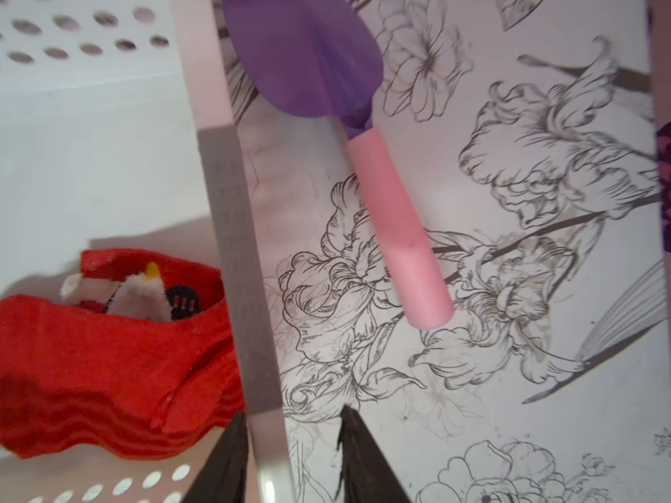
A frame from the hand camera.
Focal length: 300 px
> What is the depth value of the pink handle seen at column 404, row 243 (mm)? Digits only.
147
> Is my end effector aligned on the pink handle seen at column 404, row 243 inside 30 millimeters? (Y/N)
N
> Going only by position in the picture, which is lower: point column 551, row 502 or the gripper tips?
point column 551, row 502
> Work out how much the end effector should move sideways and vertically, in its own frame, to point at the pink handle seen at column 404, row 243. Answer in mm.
right: 53, then up: 29
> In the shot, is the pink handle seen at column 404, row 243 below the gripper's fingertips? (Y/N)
N
